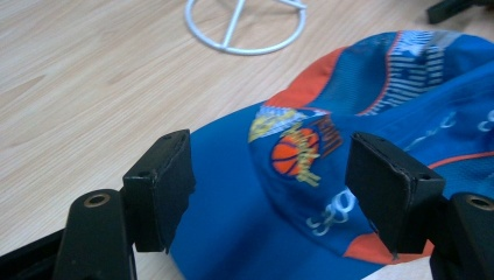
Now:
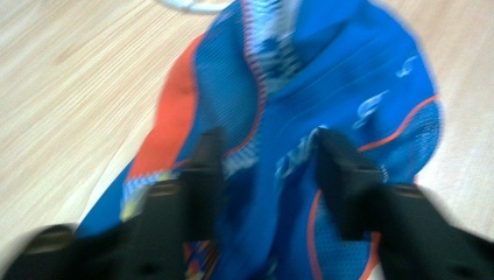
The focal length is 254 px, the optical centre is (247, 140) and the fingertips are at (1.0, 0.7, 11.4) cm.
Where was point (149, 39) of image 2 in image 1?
[190, 70]
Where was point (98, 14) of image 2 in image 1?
[148, 48]
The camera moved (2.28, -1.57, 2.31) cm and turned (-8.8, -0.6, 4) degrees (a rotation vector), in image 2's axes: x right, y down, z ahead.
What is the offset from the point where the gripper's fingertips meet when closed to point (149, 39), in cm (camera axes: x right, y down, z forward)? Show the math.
Match in image 1: (190, 70)
Lens distortion: small
Corrected for the turn = (190, 70) rotated by (8.8, 0.6, -4) degrees = (183, 30)
Disparity in x = 183 - 149 = 34 px
Pixels from centre = 183 - 247 = -64 px
Depth = (focal length * move right - pixels from centre * move ahead) / disparity = (254 * 2.28 - (-64) * 2.31) / 34 = (579.12 - (-147.84)) / 34 = 726.96 / 34 = 21.4 cm
Right of the camera = (x - centre x) * depth / focal length = (149 - 247) * 21.4 / 254 = -8.3 cm
Down from the camera = (y - centre y) * depth / focal length = (39 - 140) * 21.4 / 254 = -8.5 cm
Offset = (right, down, depth) - fingertips = (-8.3, -8.5, 21.4) - (1.0, 0.7, 11.4) = (-9.3, -9.2, 10.0) cm
If I closed now, would that point be between the fingertips? no
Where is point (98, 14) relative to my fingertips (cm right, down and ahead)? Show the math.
Match in image 1: (148, 48)
Lens distortion: small
Corrected for the turn = (148, 48) rotated by (8.8, 0.6, -4) degrees = (136, 9)
Disparity in x = 136 - 98 = 38 px
Pixels from centre = 136 - 247 = -111 px
Depth = (focal length * move right - pixels from centre * move ahead) / disparity = (254 * 2.28 - (-111) * 2.31) / 38 = (579.12 - (-256.41)) / 38 = 835.53 / 38 = 22.0 cm
Right of the camera = (x - centre x) * depth / focal length = (98 - 247) * 22.0 / 254 = -12.9 cm
Down from the camera = (y - centre y) * depth / focal length = (14 - 140) * 22.0 / 254 = -10.9 cm
Offset = (right, down, depth) - fingertips = (-12.9, -10.9, 22.0) - (1.0, 0.7, 11.4) = (-13.9, -11.6, 10.6) cm
If I closed now, would that point be between the fingertips? no
